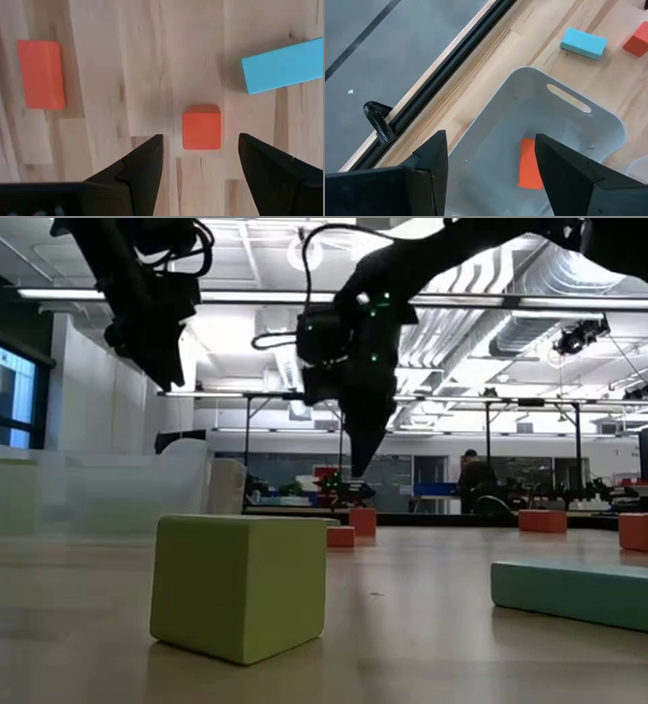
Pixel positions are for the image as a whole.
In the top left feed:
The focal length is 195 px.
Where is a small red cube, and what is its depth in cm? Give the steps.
Location: (201, 127)
Endpoints: (182, 127), (221, 127)
Size in pixels = 221 − 182 = 39 px
Real size ≈ 3.0 cm
Distance from the camera = focal length × real size / size in pixels = 195 × 3.0 / 39 = 15.0 cm
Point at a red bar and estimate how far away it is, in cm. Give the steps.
Location: (41, 73)
Endpoints: (38, 40), (44, 109)
Size in pixels = √((44 − 38)² + (109 − 40)²) = 69 px
Real size ≈ 6.0 cm
Distance from the camera = focal length × real size / size in pixels = 195 × 6.0 / 69 = 17.0 cm
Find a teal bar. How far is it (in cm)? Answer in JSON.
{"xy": [284, 58], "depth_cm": 14.9}
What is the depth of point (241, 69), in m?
0.168
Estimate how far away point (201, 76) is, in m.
0.172
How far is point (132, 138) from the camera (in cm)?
19.0
